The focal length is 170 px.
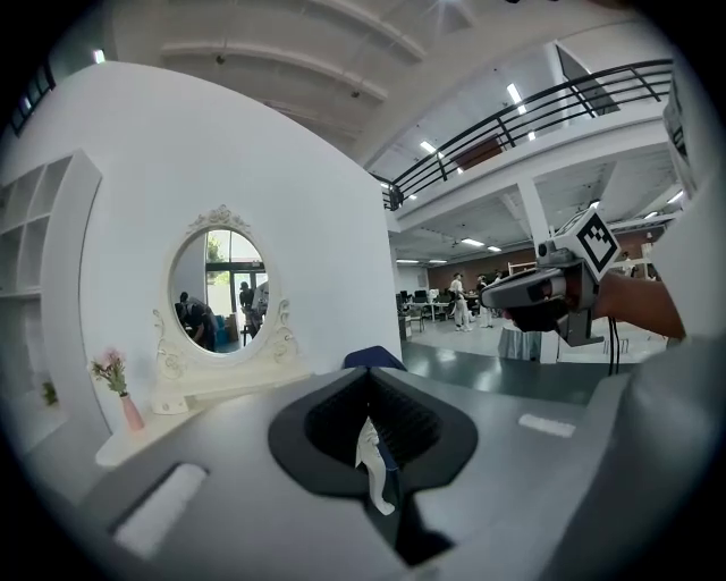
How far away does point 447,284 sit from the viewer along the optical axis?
5773mm

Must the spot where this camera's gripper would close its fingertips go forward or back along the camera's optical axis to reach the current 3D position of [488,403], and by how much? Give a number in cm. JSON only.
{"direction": "back", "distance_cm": 6.0}

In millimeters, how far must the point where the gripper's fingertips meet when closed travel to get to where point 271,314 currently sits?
727

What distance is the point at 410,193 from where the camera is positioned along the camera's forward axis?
11.445 ft

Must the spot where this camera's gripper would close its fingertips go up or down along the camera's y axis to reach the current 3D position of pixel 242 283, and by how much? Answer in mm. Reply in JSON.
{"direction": "up", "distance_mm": 81}

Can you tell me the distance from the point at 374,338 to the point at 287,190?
1012 millimetres

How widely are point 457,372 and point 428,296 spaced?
3.929 meters

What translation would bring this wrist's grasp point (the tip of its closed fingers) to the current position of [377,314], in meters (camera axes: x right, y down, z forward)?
(0.068, 0.110, 0.970)

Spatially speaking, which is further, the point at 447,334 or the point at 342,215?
the point at 447,334

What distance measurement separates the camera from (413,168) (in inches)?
122.49

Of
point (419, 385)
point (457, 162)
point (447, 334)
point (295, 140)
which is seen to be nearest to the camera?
point (419, 385)

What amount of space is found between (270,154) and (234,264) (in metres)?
0.669

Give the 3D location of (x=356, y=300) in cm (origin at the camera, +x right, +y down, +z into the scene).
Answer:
(-5.0, 6.4, 100.6)

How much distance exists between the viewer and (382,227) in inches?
46.51

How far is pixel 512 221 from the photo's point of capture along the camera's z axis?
3454mm

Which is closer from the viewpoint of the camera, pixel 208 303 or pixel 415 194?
pixel 208 303

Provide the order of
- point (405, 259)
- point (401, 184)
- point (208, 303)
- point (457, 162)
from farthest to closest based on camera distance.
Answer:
point (405, 259)
point (401, 184)
point (457, 162)
point (208, 303)

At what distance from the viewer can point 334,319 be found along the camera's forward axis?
0.914 metres

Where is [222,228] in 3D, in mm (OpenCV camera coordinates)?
(-627, -268, 604)

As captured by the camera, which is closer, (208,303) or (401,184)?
(208,303)

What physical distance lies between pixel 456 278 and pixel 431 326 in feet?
5.838

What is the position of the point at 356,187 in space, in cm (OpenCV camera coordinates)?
(-5.9, -70.3, 108.1)

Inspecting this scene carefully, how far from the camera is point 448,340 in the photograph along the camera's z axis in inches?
143.85

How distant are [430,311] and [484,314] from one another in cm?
191.2

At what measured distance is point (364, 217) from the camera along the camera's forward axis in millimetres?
1095

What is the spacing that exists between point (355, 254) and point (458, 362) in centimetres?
231.5

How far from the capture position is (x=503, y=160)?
1.625m
